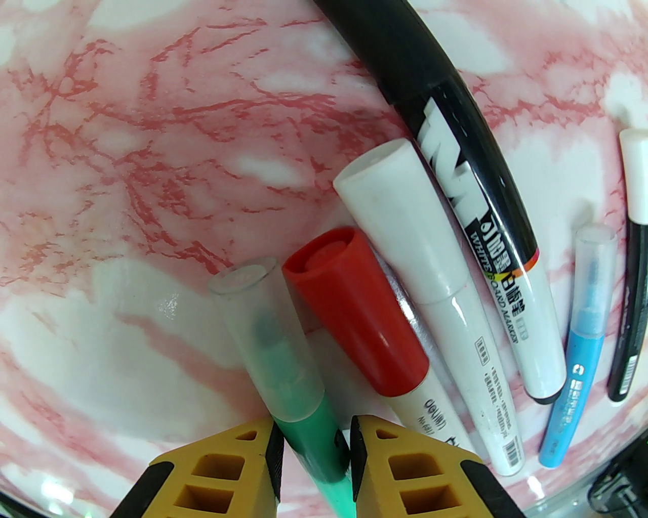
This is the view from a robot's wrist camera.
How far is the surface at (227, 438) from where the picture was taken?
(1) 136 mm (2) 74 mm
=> (2)
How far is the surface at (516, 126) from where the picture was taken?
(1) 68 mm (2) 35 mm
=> (1)
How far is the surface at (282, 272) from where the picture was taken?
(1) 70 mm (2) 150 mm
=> (1)
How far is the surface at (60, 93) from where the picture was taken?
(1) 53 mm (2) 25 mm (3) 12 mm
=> (1)
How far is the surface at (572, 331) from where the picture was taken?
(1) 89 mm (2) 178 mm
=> (1)
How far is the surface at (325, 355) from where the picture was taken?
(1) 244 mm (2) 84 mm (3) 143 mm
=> (2)
